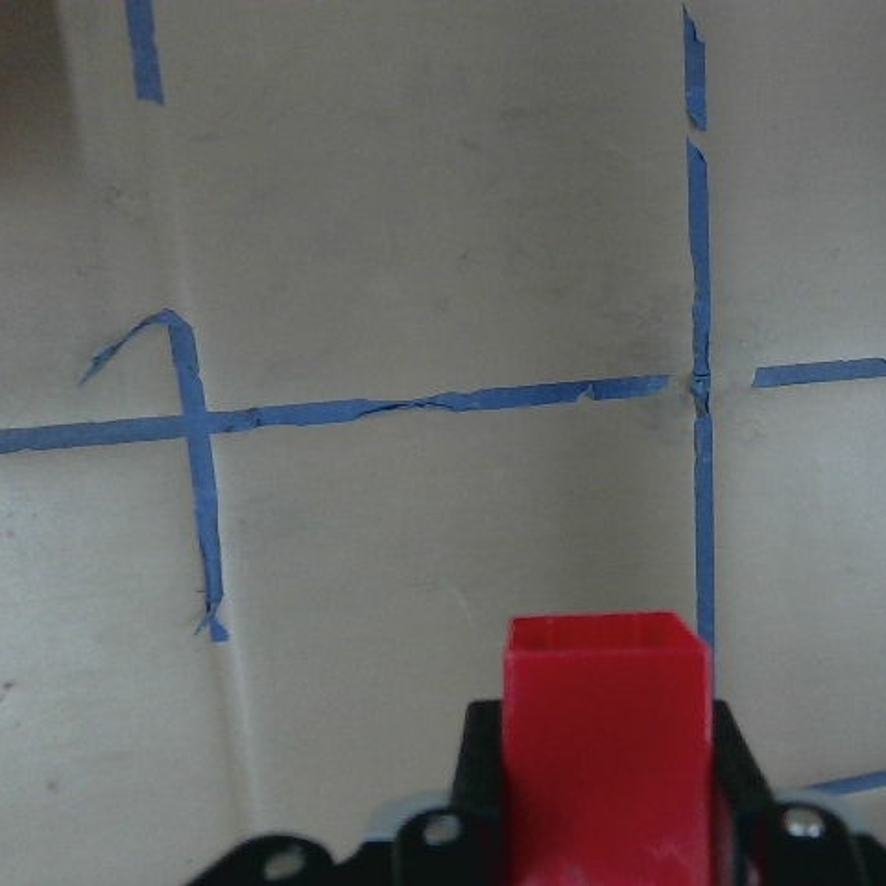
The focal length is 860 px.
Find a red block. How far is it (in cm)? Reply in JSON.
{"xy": [606, 709], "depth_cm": 13.1}
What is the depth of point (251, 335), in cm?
37.5
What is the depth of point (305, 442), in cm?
38.8
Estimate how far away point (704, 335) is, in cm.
42.0
